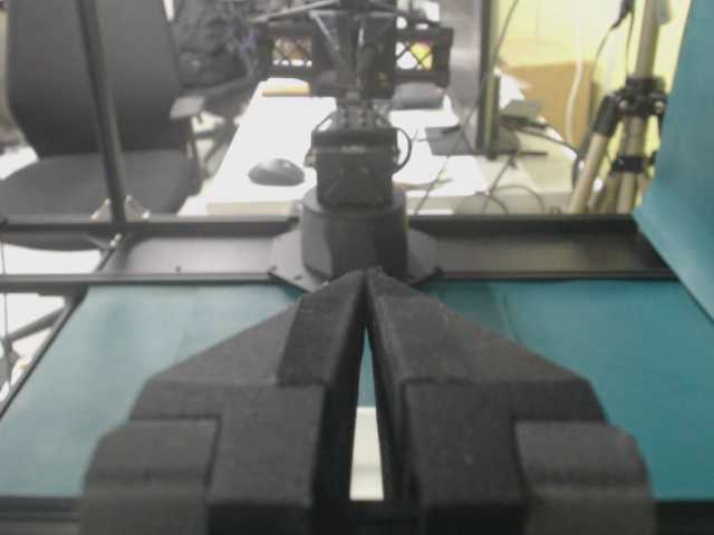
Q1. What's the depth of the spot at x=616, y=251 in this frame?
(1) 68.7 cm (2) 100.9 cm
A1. (2) 100.9 cm

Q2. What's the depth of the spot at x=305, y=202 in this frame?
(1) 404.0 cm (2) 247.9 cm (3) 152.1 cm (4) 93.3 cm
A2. (4) 93.3 cm

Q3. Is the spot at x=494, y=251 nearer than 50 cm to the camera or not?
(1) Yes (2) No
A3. (2) No

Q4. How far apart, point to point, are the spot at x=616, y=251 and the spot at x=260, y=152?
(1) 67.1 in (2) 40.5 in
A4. (2) 40.5 in

